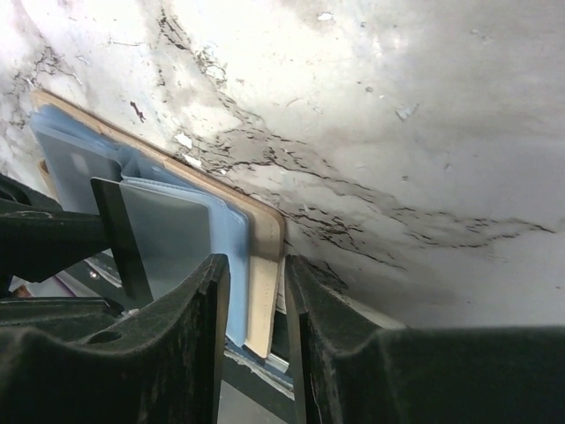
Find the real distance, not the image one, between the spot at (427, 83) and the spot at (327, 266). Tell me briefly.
approx 75 millimetres
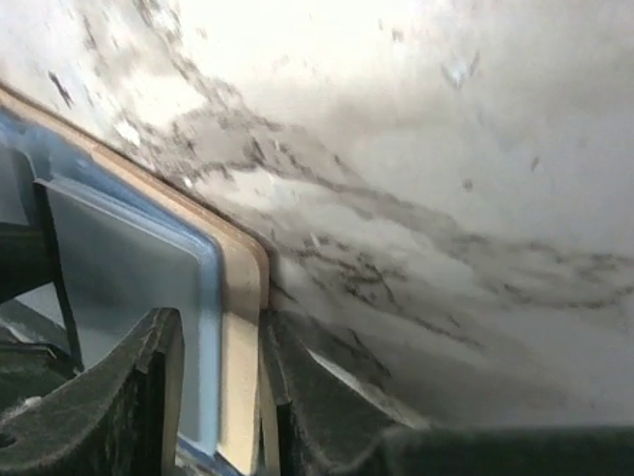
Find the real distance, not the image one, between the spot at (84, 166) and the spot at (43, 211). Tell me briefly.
approx 23 millimetres
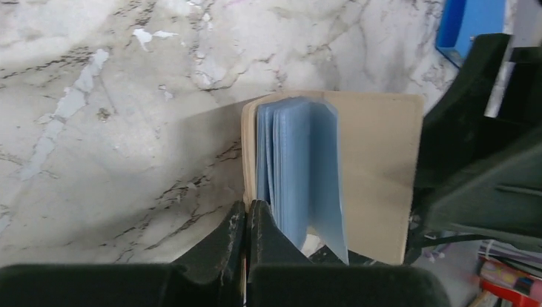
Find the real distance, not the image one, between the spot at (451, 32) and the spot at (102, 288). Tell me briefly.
approx 392 millimetres
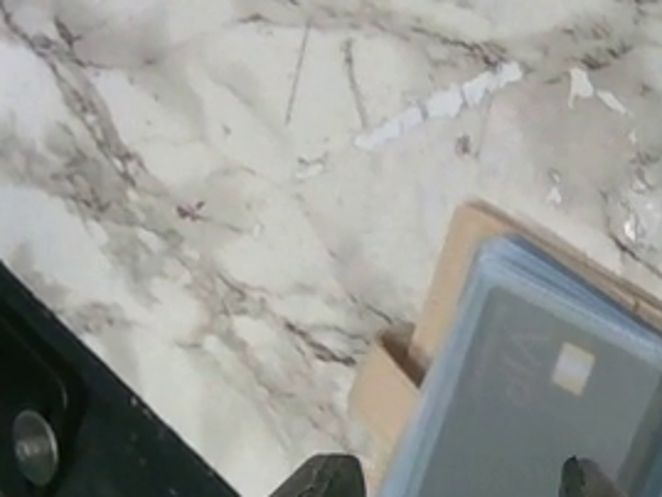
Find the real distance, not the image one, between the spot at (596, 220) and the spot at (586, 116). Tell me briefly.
approx 25 millimetres
